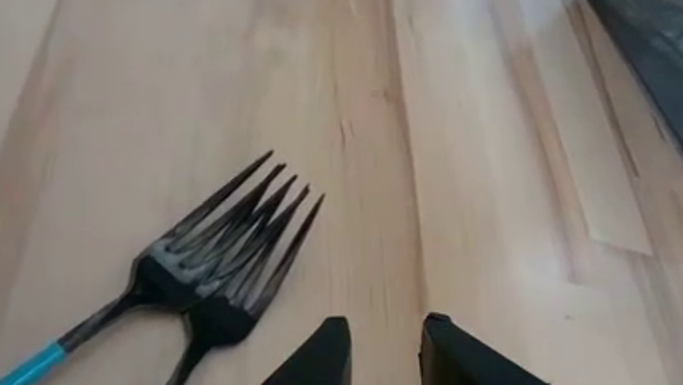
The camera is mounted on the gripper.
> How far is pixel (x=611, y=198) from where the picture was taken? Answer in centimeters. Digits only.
28
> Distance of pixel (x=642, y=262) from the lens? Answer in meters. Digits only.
0.26
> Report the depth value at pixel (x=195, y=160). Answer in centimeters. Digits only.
18
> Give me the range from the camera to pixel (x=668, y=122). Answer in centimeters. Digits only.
35
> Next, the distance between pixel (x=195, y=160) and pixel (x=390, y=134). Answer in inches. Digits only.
3
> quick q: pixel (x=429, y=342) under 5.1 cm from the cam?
No
